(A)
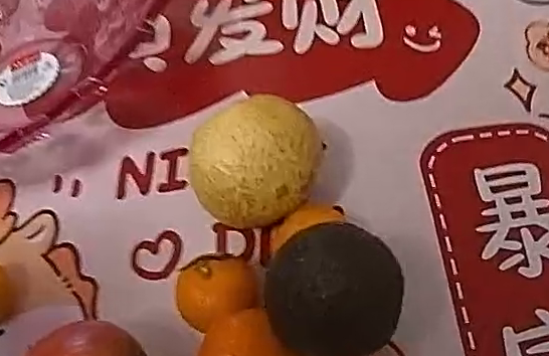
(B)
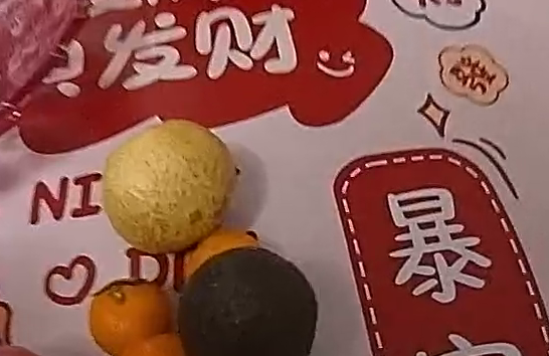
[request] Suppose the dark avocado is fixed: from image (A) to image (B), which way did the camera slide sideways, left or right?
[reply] right
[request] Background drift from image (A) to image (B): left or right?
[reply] left
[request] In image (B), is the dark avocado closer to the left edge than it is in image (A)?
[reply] yes
